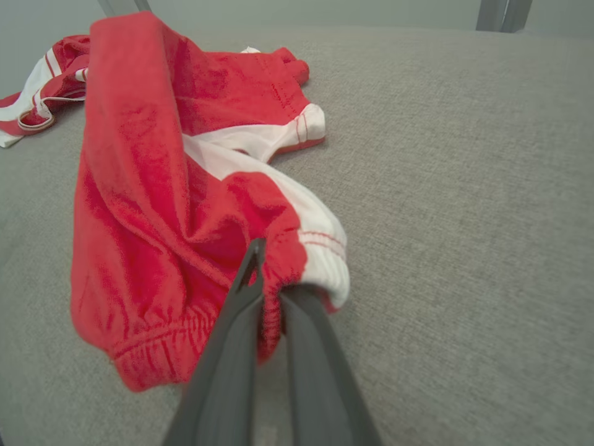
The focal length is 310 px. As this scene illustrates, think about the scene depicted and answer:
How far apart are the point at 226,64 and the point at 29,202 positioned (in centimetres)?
21.6

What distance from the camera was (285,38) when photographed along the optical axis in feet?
1.088

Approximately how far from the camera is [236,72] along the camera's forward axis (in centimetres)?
22.2

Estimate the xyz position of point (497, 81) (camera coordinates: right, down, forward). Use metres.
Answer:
(0.134, -0.095, 0.216)

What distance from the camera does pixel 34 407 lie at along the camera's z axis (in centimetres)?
14.3

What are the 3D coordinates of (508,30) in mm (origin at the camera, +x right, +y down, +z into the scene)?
(343, -313, 518)

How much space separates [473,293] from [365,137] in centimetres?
11.2

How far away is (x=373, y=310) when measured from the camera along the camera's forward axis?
0.443ft

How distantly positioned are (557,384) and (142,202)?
0.566 feet

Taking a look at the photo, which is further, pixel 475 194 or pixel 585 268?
pixel 475 194

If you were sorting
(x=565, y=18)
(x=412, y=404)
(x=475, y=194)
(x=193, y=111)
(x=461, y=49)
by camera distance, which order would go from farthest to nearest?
(x=565, y=18)
(x=461, y=49)
(x=193, y=111)
(x=475, y=194)
(x=412, y=404)

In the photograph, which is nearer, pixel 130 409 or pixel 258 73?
pixel 130 409

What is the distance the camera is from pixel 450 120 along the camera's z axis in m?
0.197

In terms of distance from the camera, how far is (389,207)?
164 mm

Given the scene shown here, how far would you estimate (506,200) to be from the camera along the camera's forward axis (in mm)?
156

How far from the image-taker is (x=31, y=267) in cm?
19.9

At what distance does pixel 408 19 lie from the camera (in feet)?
1.836

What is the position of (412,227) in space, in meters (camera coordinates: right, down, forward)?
(0.055, 0.002, 0.155)

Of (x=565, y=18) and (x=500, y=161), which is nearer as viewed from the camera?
(x=500, y=161)

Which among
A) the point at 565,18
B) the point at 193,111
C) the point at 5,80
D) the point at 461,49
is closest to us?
the point at 193,111

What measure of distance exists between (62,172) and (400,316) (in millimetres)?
300

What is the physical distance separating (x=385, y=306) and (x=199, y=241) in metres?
0.084

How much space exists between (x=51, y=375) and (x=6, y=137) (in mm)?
347
